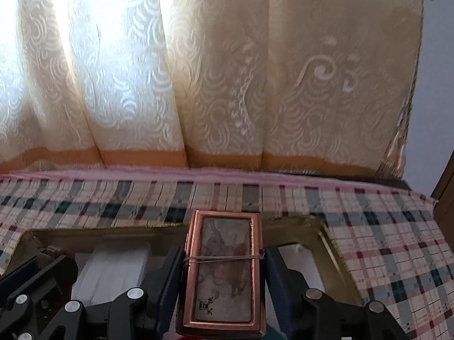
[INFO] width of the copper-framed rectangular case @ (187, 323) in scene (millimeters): 39
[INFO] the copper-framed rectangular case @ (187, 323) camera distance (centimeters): 8.9
